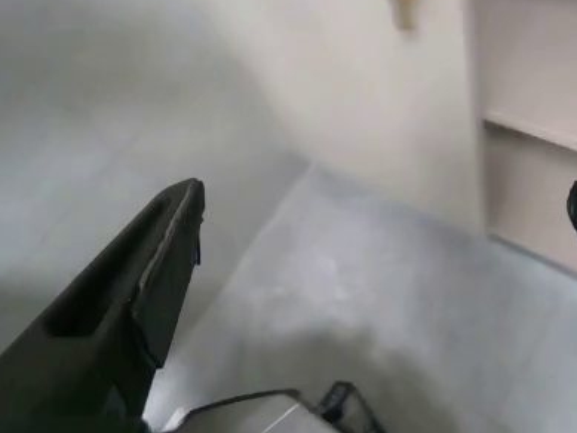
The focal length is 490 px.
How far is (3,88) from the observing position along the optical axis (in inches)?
21.76

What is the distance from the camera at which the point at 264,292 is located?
992 mm

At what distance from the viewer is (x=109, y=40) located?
1.925 feet

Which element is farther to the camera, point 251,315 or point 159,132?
point 251,315

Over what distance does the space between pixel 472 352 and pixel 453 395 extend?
0.076 m

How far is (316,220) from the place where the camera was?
1.002 m

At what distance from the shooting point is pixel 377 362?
0.839 m

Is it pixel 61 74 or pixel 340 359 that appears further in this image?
pixel 340 359

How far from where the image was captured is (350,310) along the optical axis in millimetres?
899

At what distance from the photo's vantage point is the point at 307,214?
1013 mm

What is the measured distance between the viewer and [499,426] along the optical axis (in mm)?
714

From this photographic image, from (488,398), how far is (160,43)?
697 mm

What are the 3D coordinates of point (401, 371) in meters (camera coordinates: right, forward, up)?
(0.193, 0.816, -0.265)

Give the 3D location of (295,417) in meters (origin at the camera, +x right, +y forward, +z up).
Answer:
(0.011, 0.629, -0.256)

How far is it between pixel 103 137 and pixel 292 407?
1.382ft

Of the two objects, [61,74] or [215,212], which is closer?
[61,74]

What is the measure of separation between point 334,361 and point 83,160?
52.3cm

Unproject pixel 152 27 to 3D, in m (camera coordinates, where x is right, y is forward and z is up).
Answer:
(-0.162, 0.607, 0.228)

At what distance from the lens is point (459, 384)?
0.766 meters

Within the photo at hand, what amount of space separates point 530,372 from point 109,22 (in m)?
0.757

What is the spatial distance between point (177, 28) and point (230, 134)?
0.190m
